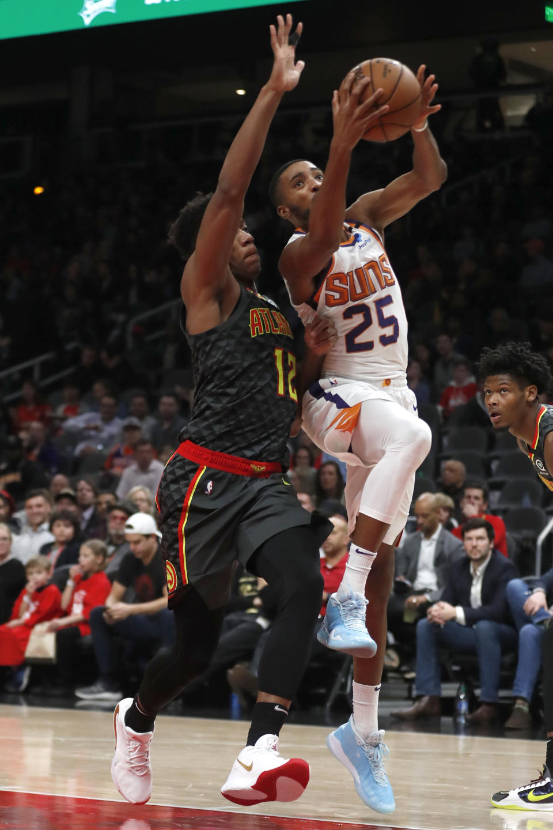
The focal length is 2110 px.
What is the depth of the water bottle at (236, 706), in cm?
1544.6
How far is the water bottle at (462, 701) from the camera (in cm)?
1455.0
